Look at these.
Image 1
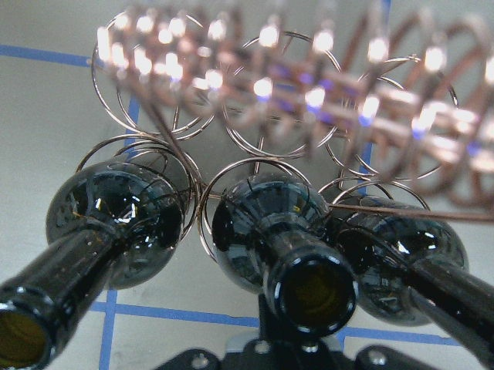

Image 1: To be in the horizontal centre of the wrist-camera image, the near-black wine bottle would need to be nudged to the left.
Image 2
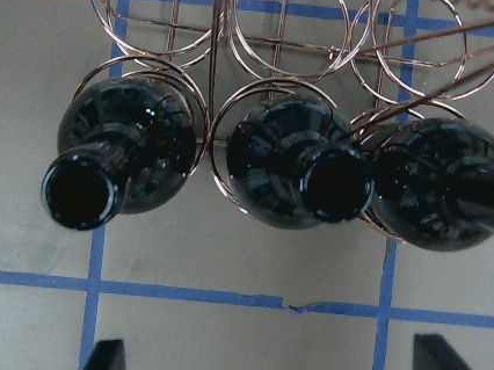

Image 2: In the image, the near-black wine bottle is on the left.
